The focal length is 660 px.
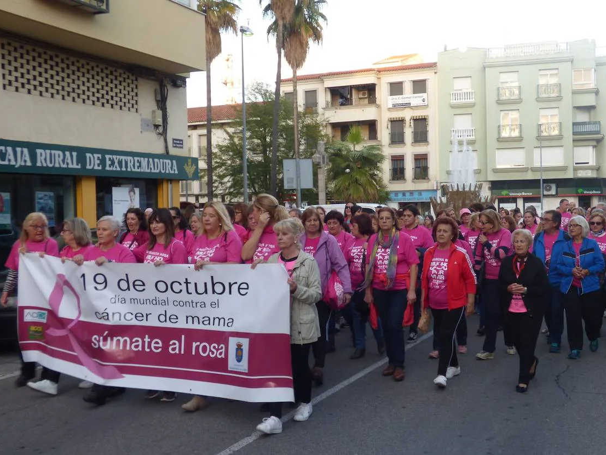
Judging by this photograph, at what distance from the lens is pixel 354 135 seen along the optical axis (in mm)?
37645

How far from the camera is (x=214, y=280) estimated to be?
5.90m

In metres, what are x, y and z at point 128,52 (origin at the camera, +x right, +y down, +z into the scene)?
(-3.97, -3.98, 15.18)

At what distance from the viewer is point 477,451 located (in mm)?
4921

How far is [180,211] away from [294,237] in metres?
3.69

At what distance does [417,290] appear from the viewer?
1045 cm

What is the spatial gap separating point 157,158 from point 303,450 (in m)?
13.2

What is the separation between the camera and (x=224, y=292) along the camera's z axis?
19.2 feet

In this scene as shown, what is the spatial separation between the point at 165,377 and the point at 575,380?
168 inches

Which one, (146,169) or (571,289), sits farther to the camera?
(146,169)

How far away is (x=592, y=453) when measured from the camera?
15.9 ft

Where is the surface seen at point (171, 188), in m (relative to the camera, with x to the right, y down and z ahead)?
(-3.60, -1.07, 18.14)

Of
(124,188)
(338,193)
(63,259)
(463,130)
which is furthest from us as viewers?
(463,130)

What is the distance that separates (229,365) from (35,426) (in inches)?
68.9

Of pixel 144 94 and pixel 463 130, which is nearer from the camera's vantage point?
pixel 144 94

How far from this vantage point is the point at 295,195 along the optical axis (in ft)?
116

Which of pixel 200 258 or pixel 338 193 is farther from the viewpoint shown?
pixel 338 193

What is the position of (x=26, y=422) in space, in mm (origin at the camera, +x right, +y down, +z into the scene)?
(-2438, 1717, 5876)

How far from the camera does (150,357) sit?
6.13 metres

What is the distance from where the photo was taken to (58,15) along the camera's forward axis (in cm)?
1287

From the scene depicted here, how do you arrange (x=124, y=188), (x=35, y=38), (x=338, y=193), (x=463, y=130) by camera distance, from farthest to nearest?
1. (x=463, y=130)
2. (x=338, y=193)
3. (x=124, y=188)
4. (x=35, y=38)

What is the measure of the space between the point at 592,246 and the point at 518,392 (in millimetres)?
2595

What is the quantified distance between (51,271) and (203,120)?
150ft
